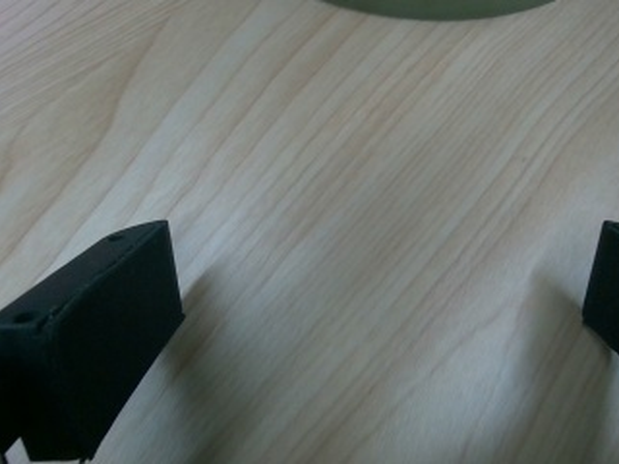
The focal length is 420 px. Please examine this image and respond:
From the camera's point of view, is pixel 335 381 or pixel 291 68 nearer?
pixel 335 381

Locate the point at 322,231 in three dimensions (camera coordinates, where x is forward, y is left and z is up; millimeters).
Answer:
(105, -3, 0)

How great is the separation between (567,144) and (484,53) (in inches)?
1.53

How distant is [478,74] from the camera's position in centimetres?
12.2

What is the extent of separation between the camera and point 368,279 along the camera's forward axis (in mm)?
99

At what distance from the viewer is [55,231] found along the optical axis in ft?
0.363

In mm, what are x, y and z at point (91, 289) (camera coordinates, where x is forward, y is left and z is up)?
(64, 32, -8)

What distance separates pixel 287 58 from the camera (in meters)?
0.129

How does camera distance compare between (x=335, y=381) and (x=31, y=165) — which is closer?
(x=335, y=381)

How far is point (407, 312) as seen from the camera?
0.095 m

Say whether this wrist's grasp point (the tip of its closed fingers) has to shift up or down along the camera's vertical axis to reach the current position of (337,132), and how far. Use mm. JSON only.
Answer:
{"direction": "up", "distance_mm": 35}

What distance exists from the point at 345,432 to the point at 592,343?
0.059m

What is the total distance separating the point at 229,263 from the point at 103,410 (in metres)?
0.044

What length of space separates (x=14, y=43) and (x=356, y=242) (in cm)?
12.6

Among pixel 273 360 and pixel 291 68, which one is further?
pixel 291 68

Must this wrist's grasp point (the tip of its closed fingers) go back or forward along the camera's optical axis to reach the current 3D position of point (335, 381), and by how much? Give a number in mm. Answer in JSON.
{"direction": "back", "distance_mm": 22}

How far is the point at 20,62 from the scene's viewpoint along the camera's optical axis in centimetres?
13.5

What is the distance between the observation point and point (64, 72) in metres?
0.132

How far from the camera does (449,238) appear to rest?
0.102 meters

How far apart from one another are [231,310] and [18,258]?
55 mm

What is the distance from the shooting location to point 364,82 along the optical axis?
123 mm

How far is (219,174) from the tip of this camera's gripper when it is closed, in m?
0.049

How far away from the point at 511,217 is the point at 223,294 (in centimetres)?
7.4

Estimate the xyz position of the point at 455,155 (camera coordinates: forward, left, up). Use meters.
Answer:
(0.111, -0.040, 0.021)

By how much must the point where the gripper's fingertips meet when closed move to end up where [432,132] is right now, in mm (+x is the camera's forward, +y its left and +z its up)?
(2, -15, 35)
